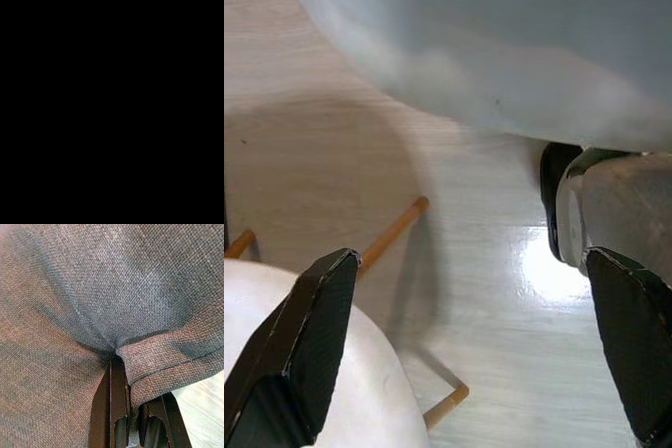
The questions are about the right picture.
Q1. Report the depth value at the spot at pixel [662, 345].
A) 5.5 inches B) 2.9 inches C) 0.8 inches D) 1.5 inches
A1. B

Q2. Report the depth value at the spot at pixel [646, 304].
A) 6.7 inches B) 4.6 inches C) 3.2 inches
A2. C

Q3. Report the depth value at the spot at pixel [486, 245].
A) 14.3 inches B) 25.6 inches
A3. B

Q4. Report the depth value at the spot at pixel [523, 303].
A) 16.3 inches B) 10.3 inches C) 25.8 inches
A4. C

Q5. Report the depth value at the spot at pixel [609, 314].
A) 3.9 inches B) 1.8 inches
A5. A

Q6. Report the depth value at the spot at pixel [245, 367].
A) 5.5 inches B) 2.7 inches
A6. B

